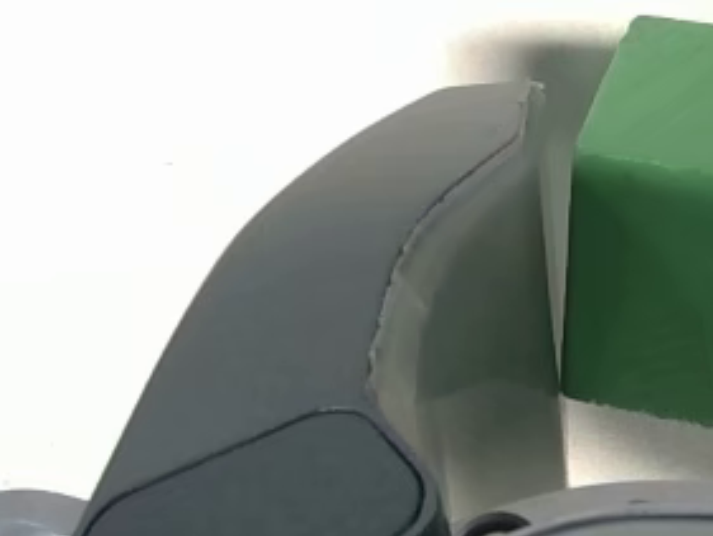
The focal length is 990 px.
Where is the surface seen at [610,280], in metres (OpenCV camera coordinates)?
(0.030, 0.002, 0.115)

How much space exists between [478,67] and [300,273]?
0.076 meters

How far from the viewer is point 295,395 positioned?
0.079 metres

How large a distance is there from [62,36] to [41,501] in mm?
146

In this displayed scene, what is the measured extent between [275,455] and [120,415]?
0.187 meters

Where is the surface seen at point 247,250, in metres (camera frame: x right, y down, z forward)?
(-0.010, -0.002, 0.095)

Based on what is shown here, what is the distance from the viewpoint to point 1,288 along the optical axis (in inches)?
9.52

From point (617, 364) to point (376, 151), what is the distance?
0.042 metres

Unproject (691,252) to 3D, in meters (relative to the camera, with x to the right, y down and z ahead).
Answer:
(0.038, -0.002, 0.109)

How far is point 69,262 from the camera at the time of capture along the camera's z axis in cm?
22.6

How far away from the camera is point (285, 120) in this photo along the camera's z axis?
17.8cm

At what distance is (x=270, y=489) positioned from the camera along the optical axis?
0.239ft

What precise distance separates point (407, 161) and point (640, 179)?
2.7 cm

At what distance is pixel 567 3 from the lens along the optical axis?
142 millimetres

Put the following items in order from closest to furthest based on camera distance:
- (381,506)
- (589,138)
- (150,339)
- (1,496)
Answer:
1. (381,506)
2. (589,138)
3. (150,339)
4. (1,496)

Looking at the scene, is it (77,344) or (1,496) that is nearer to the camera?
(77,344)

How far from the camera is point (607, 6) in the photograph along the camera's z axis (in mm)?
140

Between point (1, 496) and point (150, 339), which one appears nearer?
point (150, 339)

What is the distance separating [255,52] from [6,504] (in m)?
0.173

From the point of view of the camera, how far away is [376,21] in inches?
6.22

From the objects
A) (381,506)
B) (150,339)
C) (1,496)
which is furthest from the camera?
(1,496)

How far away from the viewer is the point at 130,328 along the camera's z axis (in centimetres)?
23.2

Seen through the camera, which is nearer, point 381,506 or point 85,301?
point 381,506
